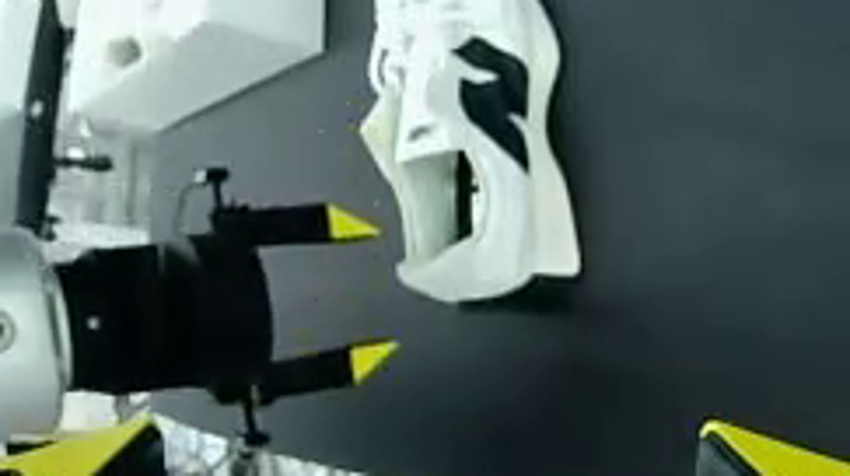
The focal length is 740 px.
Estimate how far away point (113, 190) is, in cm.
293.1
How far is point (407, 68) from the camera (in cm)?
48.8
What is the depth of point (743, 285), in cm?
41.6
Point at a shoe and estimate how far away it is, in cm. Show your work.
Location: (466, 57)
Edge pixels: (361, 129), (545, 110)
Span in the image = sqrt((545 - 361)**2 + (129 - 110)**2) = 185 px
Actual span ~ 12.9 cm
Depth = focal length * actual span / span in the image = 740 * 12.9 / 185 = 51.6 cm
